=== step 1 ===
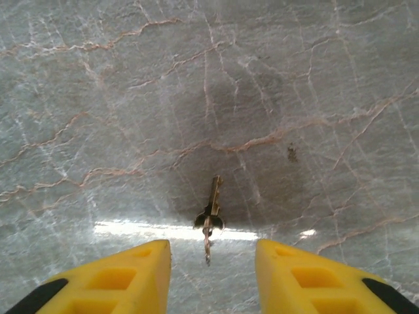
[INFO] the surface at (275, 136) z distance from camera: 104 mm.
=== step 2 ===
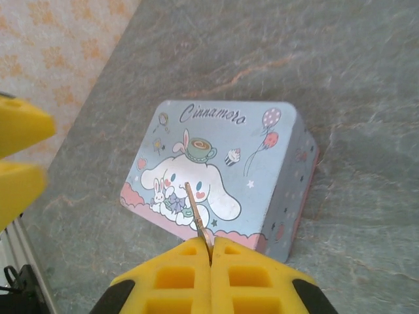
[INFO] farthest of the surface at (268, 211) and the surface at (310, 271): The surface at (310, 271).
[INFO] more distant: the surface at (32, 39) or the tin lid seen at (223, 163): The surface at (32, 39).
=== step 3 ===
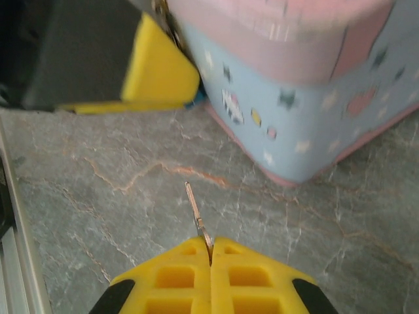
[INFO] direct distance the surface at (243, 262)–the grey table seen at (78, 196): 250 mm.
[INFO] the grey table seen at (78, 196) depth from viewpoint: 271 mm.
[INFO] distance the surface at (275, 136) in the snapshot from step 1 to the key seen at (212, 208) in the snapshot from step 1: 42 mm.
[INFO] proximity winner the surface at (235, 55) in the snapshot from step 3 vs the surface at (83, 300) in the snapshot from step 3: The surface at (235, 55) in the snapshot from step 3.
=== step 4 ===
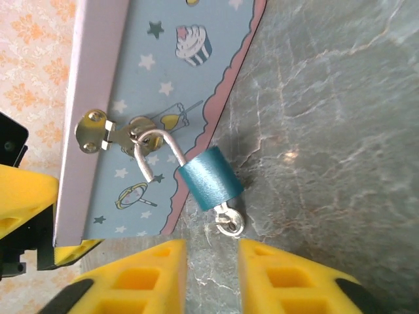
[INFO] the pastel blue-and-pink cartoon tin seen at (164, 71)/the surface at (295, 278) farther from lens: The pastel blue-and-pink cartoon tin seen at (164, 71).
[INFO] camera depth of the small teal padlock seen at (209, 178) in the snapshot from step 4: 107 mm.
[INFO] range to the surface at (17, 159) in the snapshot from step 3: 383 mm.
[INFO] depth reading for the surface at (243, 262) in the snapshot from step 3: 73 mm.
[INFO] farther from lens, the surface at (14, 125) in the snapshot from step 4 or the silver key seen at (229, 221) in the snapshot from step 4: The surface at (14, 125) in the snapshot from step 4.
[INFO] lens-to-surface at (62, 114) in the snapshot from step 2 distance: 671 mm.
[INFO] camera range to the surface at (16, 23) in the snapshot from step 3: 96 mm.
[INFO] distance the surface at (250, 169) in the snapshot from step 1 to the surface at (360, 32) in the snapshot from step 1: 66 mm.
